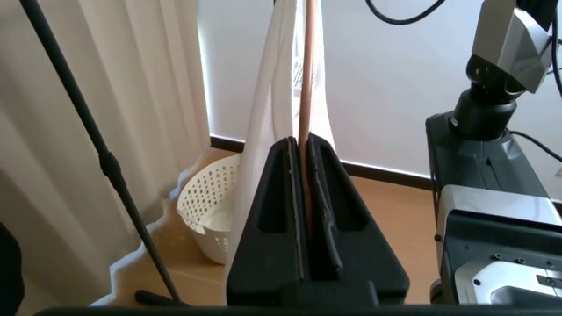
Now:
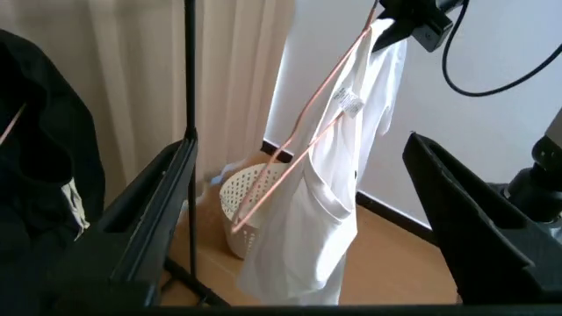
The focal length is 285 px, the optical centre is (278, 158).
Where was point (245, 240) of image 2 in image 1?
[219, 245]
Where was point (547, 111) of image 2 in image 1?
[467, 29]
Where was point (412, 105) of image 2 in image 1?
[344, 58]
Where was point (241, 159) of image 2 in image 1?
[194, 162]
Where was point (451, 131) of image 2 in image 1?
[388, 73]
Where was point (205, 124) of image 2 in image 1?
[138, 139]
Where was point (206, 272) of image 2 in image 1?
[190, 291]
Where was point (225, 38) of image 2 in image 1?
[124, 39]
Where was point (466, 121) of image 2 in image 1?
[399, 60]
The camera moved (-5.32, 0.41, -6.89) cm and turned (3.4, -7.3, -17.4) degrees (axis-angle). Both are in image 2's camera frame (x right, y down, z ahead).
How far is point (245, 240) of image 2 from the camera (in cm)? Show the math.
In image 1: (219, 245)
Lens distortion: small
Corrected for the turn = (219, 245) rotated by (-3.4, 7.3, 17.4) degrees = (229, 245)
Parallax in x = 229 − 245 = -16 px
Pixels from centre = 229 − 278 = -49 px
Depth = (focal length × move right − pixels from centre × move ahead) / parallax = (285 × (-5.32) − (-49) × (-6.89)) / (-16) = (-1516.2 − 337.61) / (-16) = -1853.81 / (-16) = 115.9 cm
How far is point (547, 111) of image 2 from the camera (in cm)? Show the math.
In image 1: (467, 29)
Lens distortion: small
Corrected for the turn = (467, 29) rotated by (-3.4, 7.3, 17.4) degrees = (551, 109)
Parallax in x = 551 − 547 = 4 px, too small to triangulate
Depth by eye ≈ 99.9 cm
